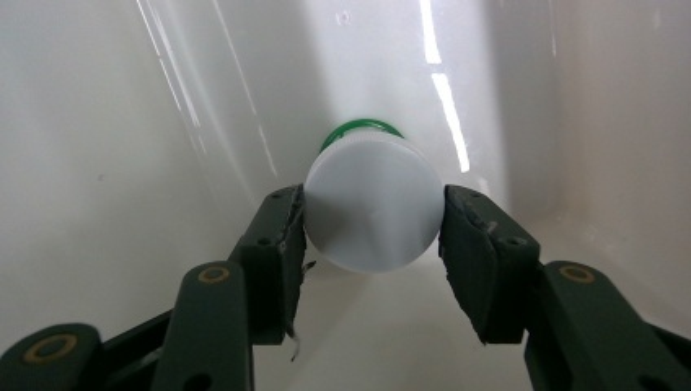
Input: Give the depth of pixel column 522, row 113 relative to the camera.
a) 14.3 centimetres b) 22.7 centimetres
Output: a) 14.3 centimetres
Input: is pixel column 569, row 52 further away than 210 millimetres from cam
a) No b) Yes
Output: a) No
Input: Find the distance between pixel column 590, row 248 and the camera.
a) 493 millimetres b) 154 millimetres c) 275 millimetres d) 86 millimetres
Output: b) 154 millimetres
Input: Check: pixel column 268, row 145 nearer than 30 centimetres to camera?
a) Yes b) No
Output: a) Yes
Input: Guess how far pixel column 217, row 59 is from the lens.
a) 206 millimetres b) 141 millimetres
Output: b) 141 millimetres
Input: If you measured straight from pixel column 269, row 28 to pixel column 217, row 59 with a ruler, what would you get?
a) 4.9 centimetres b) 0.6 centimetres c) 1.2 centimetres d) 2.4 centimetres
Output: d) 2.4 centimetres
